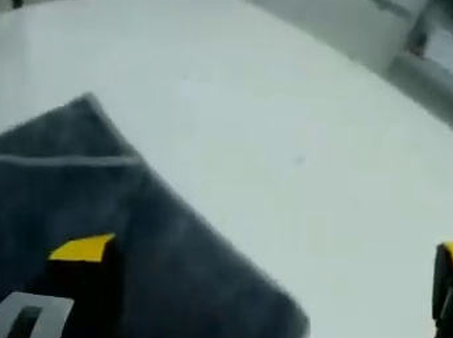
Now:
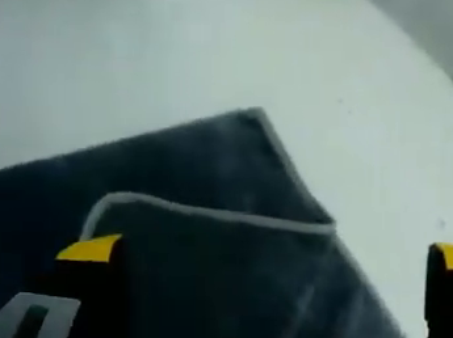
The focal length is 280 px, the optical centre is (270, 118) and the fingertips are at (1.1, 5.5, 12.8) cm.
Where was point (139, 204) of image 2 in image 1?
[1, 162]
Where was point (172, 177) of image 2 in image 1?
[28, 145]
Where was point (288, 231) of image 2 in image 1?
[101, 166]
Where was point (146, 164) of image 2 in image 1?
[13, 140]
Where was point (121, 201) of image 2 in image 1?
out of view
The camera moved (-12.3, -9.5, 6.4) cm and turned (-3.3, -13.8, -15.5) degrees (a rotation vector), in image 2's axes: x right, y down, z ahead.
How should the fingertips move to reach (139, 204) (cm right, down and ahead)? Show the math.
Match in image 1: (1, 162)
Lens distortion: too large to triangulate
Depth ≈ 18.2 cm
Right of the camera ≈ -9.6 cm
Down from the camera ≈ 6.4 cm
From the fingertips = (right, down, depth) - fingertips = (-9.6, 6.4, 18.2) - (1.1, 5.5, 12.8) = (-10.7, 0.9, 5.4) cm
Between the fingers? no
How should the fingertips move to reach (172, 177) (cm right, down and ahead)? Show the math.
Match in image 1: (28, 145)
Lens distortion: too large to triangulate
Depth ≈ 21.4 cm
Right of the camera ≈ -7.9 cm
Down from the camera ≈ 4.8 cm
From the fingertips = (right, down, depth) - fingertips = (-7.9, 4.8, 21.4) - (1.1, 5.5, 12.8) = (-9.0, -0.7, 8.6) cm
Between the fingers? no
